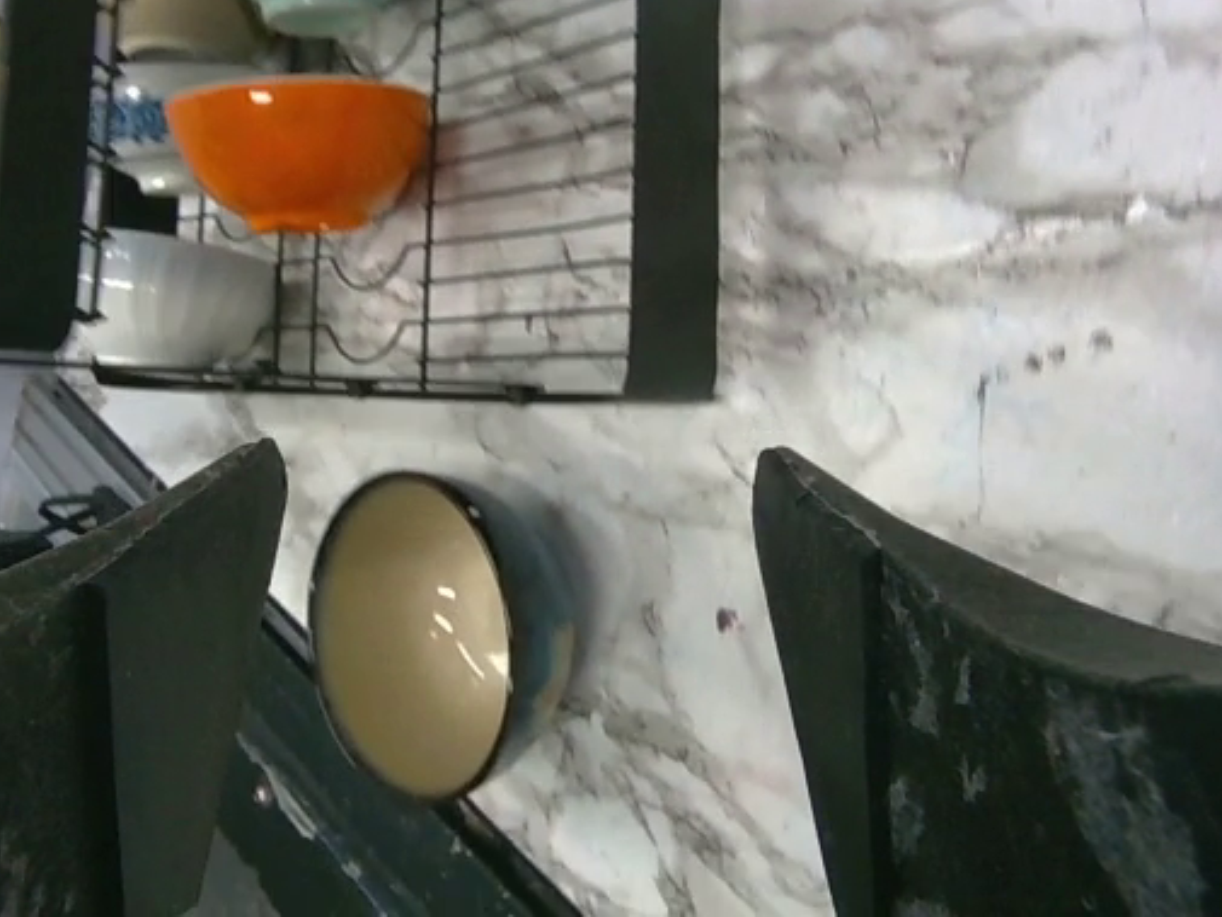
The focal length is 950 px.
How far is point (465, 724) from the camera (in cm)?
36.6
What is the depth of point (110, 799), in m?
0.092
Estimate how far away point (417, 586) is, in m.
0.402
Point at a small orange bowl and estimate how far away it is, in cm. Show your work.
Position in the image: (308, 153)
Endpoints: (182, 153), (424, 153)
Size in the image = 424 - 182 = 242 px
Real size ≈ 10.4 cm
Depth = focal length × real size / size in the image = 950 × 10.4 / 242 = 40.8 cm
